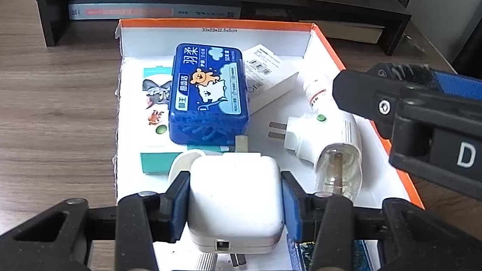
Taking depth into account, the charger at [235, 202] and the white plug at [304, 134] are 16 centimetres apart.
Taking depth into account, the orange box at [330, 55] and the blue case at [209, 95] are 17 centimetres apart.
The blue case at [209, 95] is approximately 6 centimetres in width.
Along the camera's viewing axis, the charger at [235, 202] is 13 centimetres out.
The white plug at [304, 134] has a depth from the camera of 27 centimetres.
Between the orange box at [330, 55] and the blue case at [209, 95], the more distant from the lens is the orange box.
